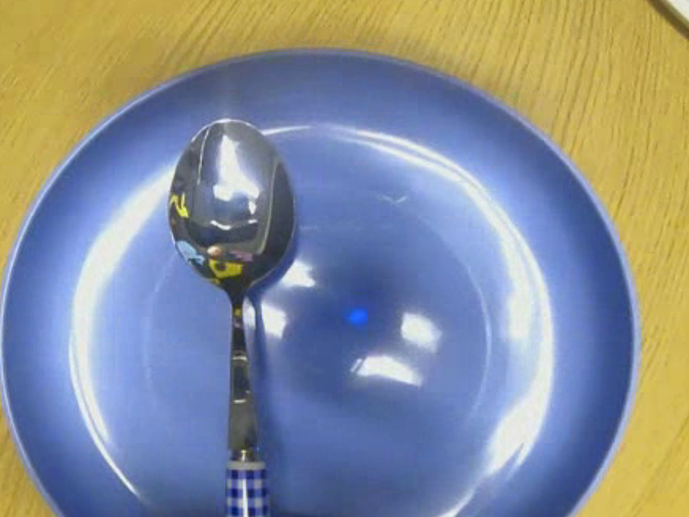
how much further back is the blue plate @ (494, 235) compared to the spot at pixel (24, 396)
Around 38 millimetres
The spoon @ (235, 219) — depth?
Around 150 millimetres
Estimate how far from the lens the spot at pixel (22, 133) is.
Around 182 millimetres
